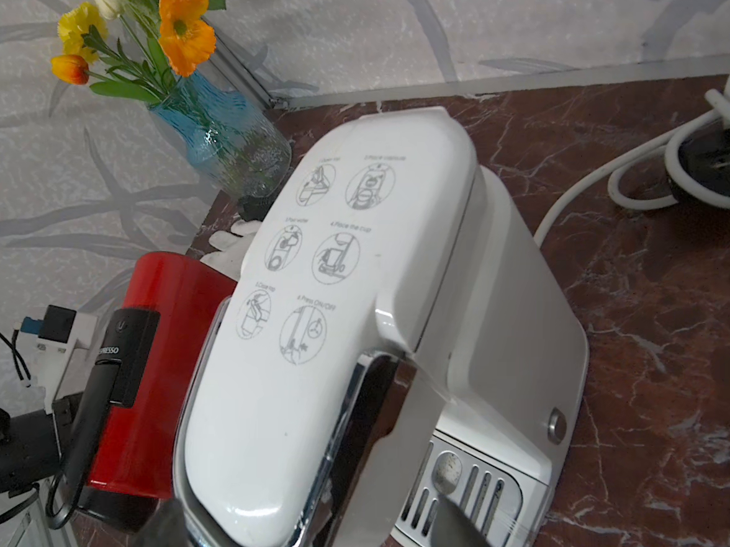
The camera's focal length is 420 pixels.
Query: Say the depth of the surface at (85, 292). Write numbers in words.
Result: Six hundred thirty-five millimetres.
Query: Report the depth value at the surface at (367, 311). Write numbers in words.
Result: One hundred fifty-four millimetres.
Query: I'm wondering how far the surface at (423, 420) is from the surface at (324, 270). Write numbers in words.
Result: Eighty millimetres.
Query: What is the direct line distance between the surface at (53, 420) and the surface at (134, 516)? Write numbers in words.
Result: One hundred twenty-three millimetres.
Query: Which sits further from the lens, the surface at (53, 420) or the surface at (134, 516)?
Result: The surface at (53, 420).
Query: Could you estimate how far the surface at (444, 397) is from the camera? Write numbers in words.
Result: Two hundred one millimetres.
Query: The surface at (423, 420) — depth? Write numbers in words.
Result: One hundred ninety-five millimetres.
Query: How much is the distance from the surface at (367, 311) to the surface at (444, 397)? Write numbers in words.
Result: Seventy-one millimetres.
